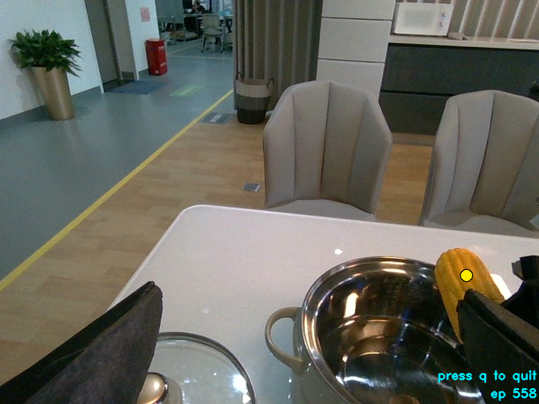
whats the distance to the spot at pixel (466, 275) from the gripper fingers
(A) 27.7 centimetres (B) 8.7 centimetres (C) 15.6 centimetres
A

